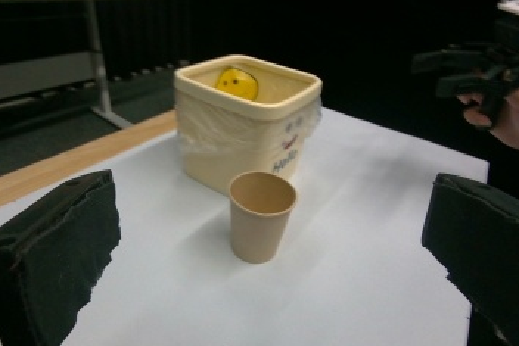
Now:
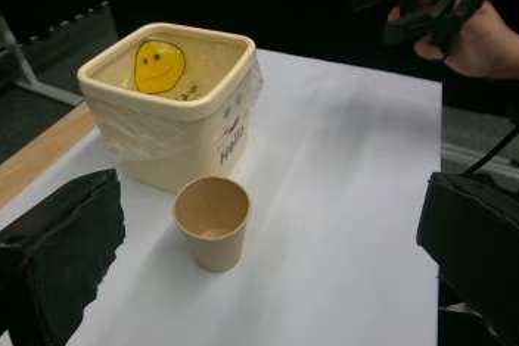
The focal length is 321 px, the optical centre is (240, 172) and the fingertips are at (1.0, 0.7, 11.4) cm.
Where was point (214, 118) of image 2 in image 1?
[278, 125]
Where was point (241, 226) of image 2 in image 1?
[286, 210]
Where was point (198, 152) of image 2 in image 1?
[257, 153]
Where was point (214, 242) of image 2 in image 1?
[259, 218]
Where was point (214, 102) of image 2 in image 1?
[283, 109]
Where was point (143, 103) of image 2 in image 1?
[224, 100]
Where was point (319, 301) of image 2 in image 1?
[343, 308]
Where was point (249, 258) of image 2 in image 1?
[282, 258]
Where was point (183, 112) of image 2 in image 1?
[256, 111]
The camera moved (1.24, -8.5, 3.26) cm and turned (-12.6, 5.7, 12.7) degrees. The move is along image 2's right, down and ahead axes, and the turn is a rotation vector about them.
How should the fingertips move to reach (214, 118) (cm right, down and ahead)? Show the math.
In image 1: (278, 125)
Lens distortion: small
With the camera's turn undone = (278, 125) rotated by (12.6, -5.7, -12.7) degrees = (227, 46)
Parallax in y = 46 - 118 = -72 px
Pixels from centre = 46 - 172 = -126 px
Depth = (focal length · move down - pixels from centre · move ahead) / parallax = (321 · (-8.5) - (-126) · 3.26) / (-72) = (-2728.5 - (-410.76)) / (-72) = -2317.74 / (-72) = 32.2 cm
Right of the camera = (x - centre x) · depth / focal length = (214 - 240) · 32.2 / 321 = -2.6 cm
Down from the camera = (y - centre y) · depth / focal length = (118 - 172) · 32.2 / 321 = -5.4 cm
Offset = (right, down, depth) - fingertips = (-2.6, -5.4, 32.2) - (1.0, 0.7, 11.4) = (-3.6, -6.1, 20.8) cm
Between the fingers? no
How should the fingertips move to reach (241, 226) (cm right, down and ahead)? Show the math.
In image 1: (286, 210)
Lens distortion: small
With the camera's turn undone = (286, 210) rotated by (12.6, -5.7, -12.7) degrees = (253, 132)
Parallax in y = 132 - 226 = -94 px
Pixels from centre = 132 - 172 = -40 px
Depth = (focal length · move down - pixels from centre · move ahead) / parallax = (321 · (-8.5) - (-40) · 3.26) / (-94) = (-2728.5 - (-130.4)) / (-94) = -2598.1 / (-94) = 27.6 cm
Right of the camera = (x - centre x) · depth / focal length = (241 - 240) · 27.6 / 321 = 0.1 cm
Down from the camera = (y - centre y) · depth / focal length = (226 - 172) · 27.6 / 321 = 4.6 cm
Offset = (right, down, depth) - fingertips = (0.1, 4.6, 27.6) - (1.0, 0.7, 11.4) = (-0.9, 3.9, 16.2) cm
Between the fingers? no
